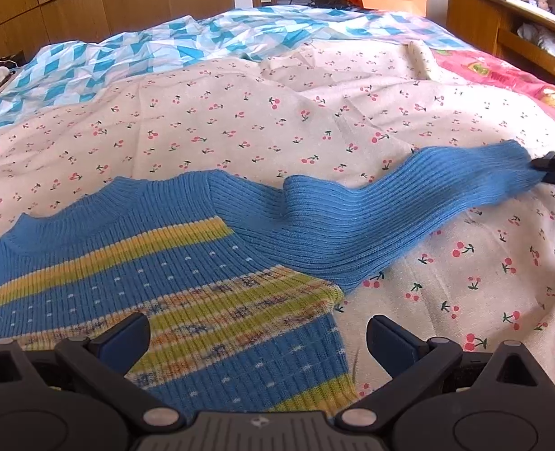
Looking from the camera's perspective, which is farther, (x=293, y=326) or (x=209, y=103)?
(x=209, y=103)

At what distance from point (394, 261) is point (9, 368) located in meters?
0.244

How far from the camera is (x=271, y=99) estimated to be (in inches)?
15.92

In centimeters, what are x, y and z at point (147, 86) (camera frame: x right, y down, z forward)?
(-18.9, -20.8, 44.3)

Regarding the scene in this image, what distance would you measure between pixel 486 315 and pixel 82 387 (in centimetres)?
24.1

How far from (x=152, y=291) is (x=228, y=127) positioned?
23.1cm

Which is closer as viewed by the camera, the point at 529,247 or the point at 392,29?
the point at 529,247

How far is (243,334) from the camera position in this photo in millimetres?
199

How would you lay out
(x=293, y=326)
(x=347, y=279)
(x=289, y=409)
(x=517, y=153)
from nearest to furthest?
(x=289, y=409) → (x=293, y=326) → (x=347, y=279) → (x=517, y=153)

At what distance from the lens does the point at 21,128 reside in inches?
17.83

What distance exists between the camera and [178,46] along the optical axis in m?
0.631

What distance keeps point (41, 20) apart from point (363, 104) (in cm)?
220.5

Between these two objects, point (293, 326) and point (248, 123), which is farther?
point (248, 123)

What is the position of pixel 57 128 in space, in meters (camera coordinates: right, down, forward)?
(-0.360, -0.165, 0.455)

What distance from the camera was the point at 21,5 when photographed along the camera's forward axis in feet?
4.247

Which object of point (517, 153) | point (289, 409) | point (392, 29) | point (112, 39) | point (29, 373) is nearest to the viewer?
point (29, 373)

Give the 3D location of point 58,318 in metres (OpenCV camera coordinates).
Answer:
(-0.158, 0.067, 0.200)

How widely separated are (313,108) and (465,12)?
4.528 ft

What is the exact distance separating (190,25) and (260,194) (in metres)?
0.867

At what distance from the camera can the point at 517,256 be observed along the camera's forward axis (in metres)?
0.221

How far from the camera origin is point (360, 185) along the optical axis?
0.304 metres

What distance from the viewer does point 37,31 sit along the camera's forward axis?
1471 millimetres

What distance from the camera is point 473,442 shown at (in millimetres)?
46
